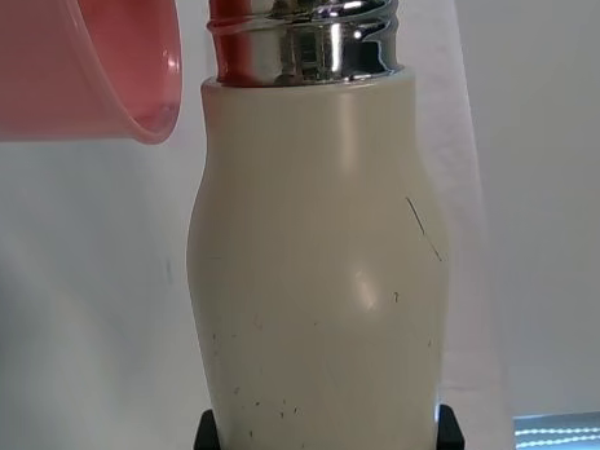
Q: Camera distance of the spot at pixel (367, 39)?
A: The spot at pixel (367, 39) sits about 10.0cm away.
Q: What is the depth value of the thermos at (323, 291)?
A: About 10.9cm from the camera.
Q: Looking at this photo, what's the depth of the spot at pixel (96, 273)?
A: Estimated at 25.7cm.
